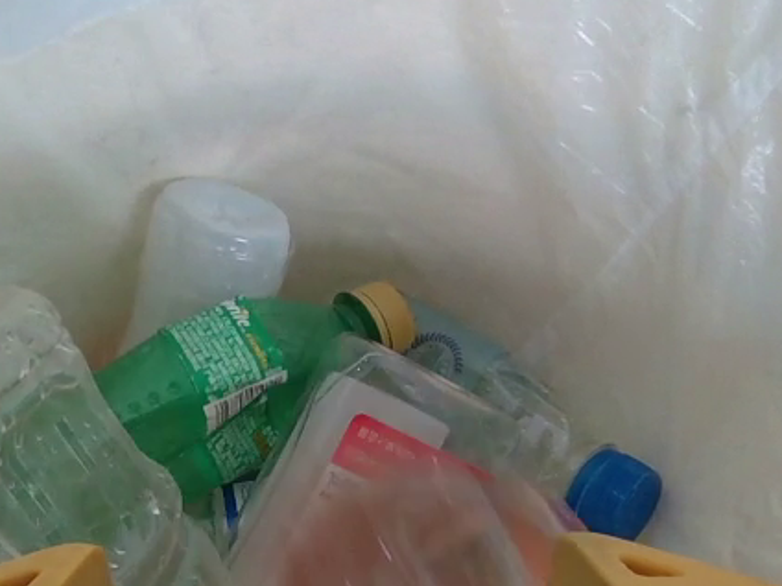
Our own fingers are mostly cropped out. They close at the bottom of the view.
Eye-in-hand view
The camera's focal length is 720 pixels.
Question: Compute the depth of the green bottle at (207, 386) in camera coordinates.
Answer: 0.227m

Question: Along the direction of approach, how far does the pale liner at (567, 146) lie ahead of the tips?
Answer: 0.163m

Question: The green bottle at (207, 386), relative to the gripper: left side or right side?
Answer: Left

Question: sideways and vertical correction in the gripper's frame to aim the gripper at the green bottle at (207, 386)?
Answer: 0.037m left; 0.050m down

